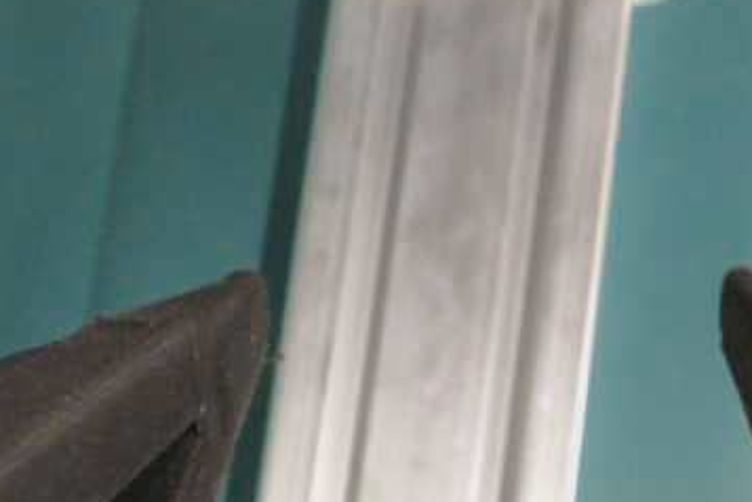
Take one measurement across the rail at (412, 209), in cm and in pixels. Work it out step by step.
Real size ≈ 5.9 cm
Edges: (301, 196), (605, 232)
Size in pixels = √((605 - 301)² + (232 - 196)²) = 306 px
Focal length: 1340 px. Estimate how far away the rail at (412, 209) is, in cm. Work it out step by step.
Distance = focal length × real size / size in pixels = 1340 × 5.9 / 306 = 25.8 cm
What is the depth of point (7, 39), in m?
0.28
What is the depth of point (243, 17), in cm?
29.0
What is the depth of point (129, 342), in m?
0.12
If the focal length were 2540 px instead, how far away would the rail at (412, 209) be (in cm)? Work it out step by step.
Distance = focal length × real size / size in pixels = 2540 × 5.9 / 306 = 49.0 cm
